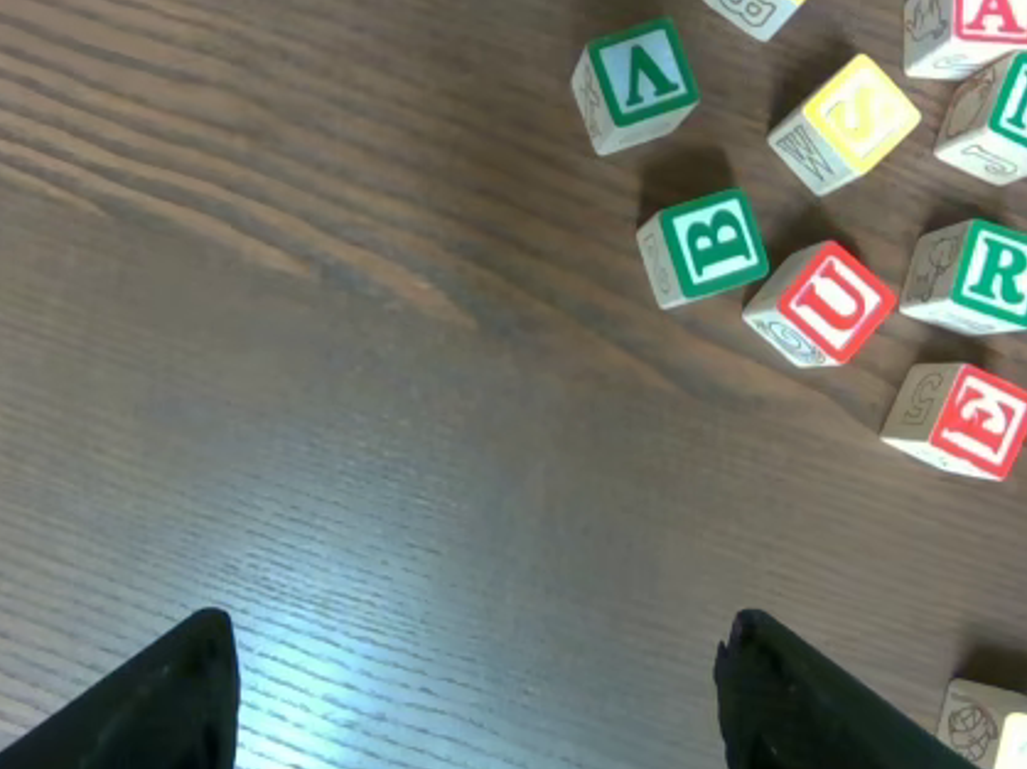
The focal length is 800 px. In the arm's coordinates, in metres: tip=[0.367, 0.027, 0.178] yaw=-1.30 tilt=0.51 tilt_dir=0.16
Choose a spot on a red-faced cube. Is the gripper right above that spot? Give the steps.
Red-faced cube: at (961, 421)
Spot straight below the gripper: (438, 498)
Gap right in the picture ≈ 0.169 m
Gap up in the picture ≈ 0.028 m
Picture right, in the arm's axes = (cos(yaw), sin(yaw)) = (cos(-1.30), sin(-1.30)) = (0.267, -0.964)
Picture up, in the arm's axes = (-sin(yaw), cos(yaw)) = (0.964, 0.267)
Move = gap right × picture right + gap up × picture up = 0.169 × (0.267, -0.964) + 0.028 × (0.964, 0.267) = (0.072, -0.155) m
New position = tip + move = (0.367, 0.027) + (0.072, -0.155) = (0.439, -0.128) m
Distance to move = √(0.072² + (-0.155)²) = 0.171 m
Lined up (within 0.02 m)? 0.171 ≥ 0.02, so no
